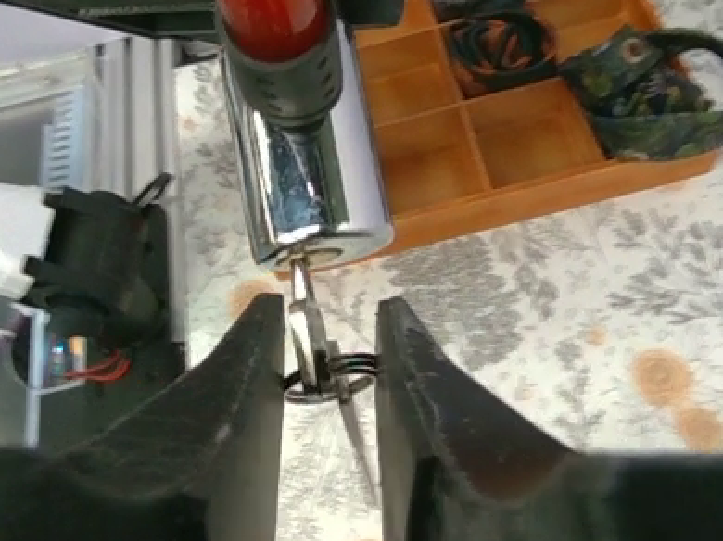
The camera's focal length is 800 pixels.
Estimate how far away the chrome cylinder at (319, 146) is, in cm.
13.0
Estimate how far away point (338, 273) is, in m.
0.631
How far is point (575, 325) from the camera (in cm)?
57.8
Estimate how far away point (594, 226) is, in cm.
61.2
